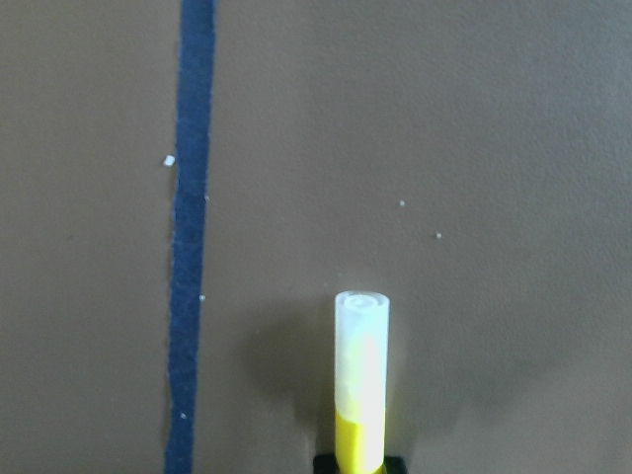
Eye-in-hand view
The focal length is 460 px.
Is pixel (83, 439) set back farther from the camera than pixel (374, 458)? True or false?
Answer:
true
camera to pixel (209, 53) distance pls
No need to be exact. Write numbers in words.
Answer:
thirteen centimetres
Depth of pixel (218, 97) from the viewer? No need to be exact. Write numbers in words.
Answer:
thirteen centimetres
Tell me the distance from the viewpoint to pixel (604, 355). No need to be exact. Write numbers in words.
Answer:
fourteen centimetres
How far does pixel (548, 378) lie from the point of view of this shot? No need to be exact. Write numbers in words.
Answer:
fifteen centimetres
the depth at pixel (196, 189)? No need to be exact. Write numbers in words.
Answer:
fourteen centimetres
